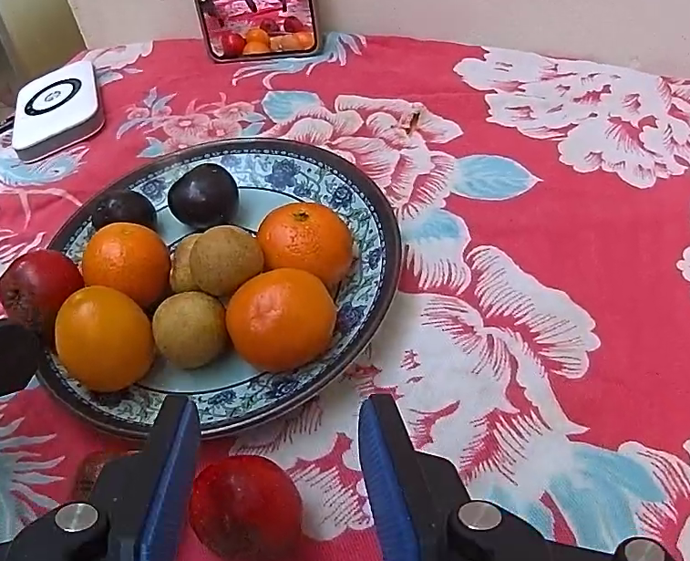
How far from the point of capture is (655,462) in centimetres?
14.9

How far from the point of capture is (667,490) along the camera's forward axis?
143 mm

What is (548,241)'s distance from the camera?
0.700 feet

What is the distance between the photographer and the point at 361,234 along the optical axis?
0.215 meters

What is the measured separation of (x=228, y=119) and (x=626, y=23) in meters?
0.238

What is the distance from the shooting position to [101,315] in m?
0.167

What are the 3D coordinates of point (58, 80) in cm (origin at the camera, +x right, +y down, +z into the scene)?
(-19.4, -13.8, 33.1)

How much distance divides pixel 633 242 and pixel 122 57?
1.170 ft

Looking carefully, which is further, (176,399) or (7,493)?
(7,493)

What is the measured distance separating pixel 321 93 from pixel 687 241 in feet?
0.665

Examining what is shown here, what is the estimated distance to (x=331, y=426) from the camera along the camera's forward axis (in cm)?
17.3

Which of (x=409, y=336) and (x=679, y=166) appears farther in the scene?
(x=679, y=166)

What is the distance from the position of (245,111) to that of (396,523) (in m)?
0.253

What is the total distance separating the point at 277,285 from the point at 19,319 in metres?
0.096

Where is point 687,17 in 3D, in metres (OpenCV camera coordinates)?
(0.203, -0.147, 0.254)

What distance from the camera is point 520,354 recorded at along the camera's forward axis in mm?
183

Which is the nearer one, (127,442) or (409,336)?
(127,442)

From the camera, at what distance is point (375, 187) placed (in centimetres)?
22.0

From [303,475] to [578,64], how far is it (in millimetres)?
275

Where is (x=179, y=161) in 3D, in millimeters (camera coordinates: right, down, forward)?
(-78, -56, 252)

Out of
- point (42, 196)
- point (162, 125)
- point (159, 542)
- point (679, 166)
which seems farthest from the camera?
point (162, 125)

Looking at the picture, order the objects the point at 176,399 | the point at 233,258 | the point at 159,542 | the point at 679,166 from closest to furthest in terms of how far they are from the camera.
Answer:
the point at 159,542
the point at 176,399
the point at 233,258
the point at 679,166

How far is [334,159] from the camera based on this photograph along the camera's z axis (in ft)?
0.775
